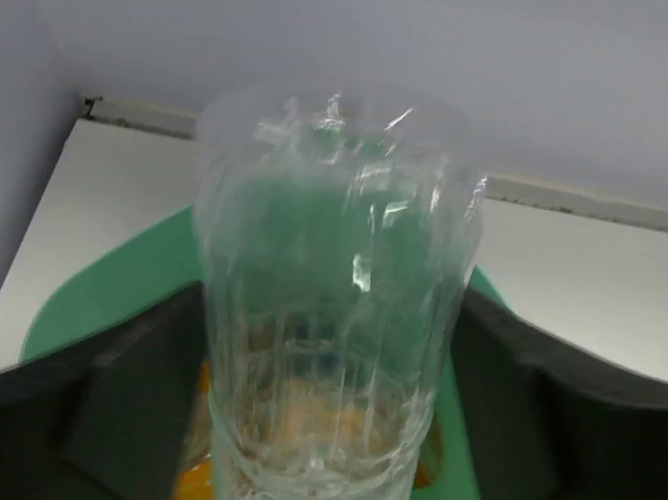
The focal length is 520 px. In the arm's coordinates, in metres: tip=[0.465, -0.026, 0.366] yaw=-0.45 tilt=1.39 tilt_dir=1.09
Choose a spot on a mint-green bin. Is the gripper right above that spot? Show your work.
Mint-green bin: at (155, 262)
Spot straight below the gripper: (280, 440)
Error right in the picture ≈ -0.076 m
Error up in the picture ≈ 0.058 m
Picture right, in the arm's axes = (cos(yaw), sin(yaw)) = (cos(-0.45), sin(-0.45)) = (0.900, -0.435)
Picture up, in the arm's axes = (-sin(yaw), cos(yaw)) = (0.435, 0.900)
Move = error right * picture right + error up * picture up = -0.076 * (0.900, -0.435) + 0.058 * (0.435, 0.900) = (-0.043, 0.085) m
Target = tip + move = (0.465, -0.026) + (-0.043, 0.085) = (0.422, 0.059) m
Distance to move = sqrt((-0.043)^2 + 0.085^2) = 0.095 m
Lined up (within 0.02 m)? 0.095 >= 0.02, so no
